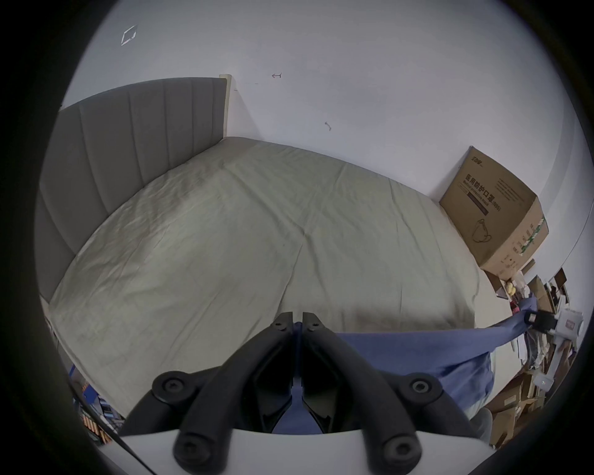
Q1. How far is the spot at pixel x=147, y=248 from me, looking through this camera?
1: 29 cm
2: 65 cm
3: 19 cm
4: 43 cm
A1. 1

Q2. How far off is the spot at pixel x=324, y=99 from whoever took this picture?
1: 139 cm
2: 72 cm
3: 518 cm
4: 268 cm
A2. 2

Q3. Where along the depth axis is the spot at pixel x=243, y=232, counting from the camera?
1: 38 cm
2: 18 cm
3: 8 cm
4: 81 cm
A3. 1

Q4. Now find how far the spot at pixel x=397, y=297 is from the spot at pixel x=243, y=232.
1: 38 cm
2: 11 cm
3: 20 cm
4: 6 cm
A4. 1

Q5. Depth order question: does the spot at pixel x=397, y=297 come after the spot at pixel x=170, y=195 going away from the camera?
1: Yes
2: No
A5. 2

